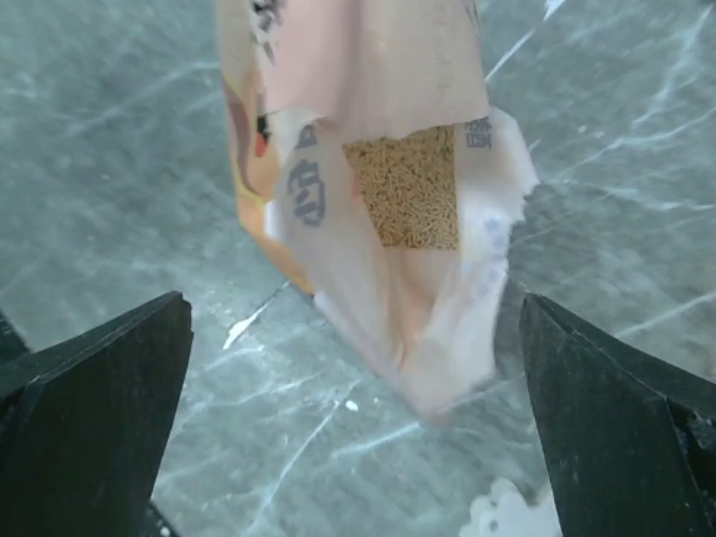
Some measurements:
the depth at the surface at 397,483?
35.0 cm

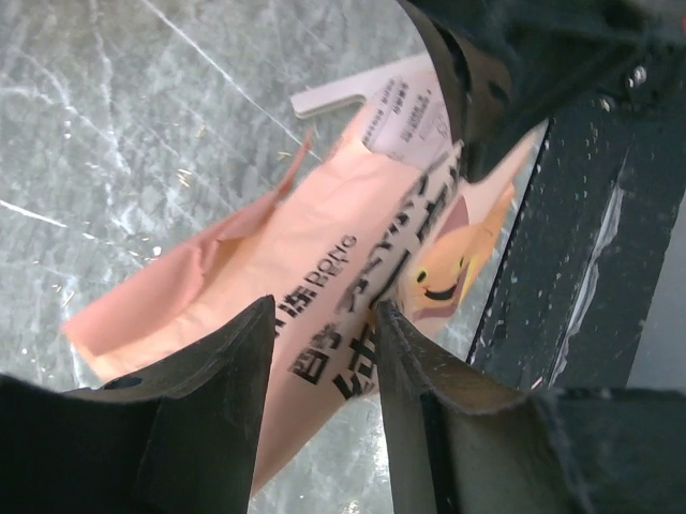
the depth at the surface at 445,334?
32.2 cm

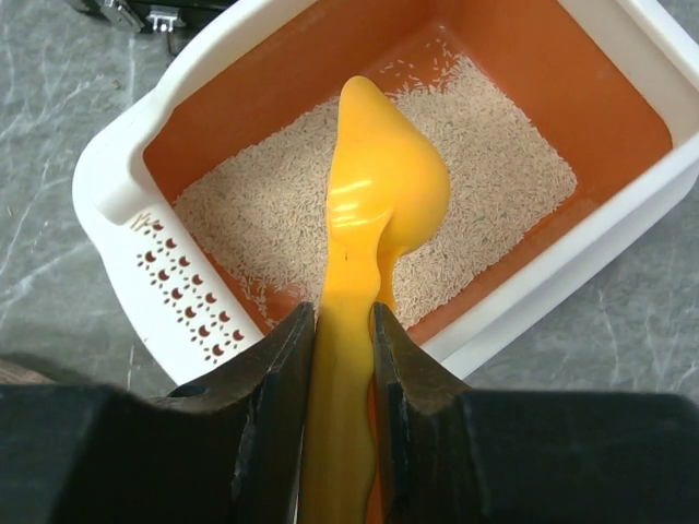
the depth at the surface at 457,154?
39.4 cm

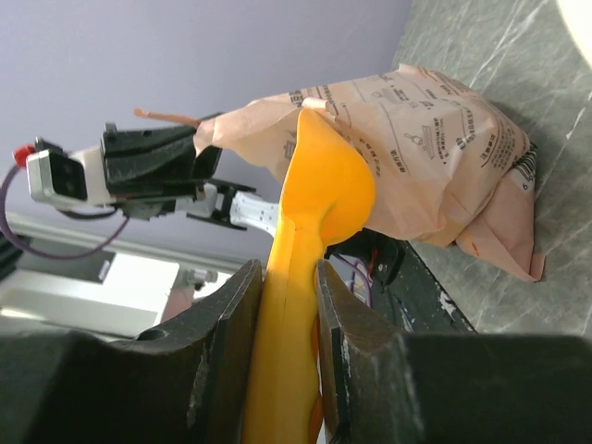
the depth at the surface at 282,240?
15.4 cm

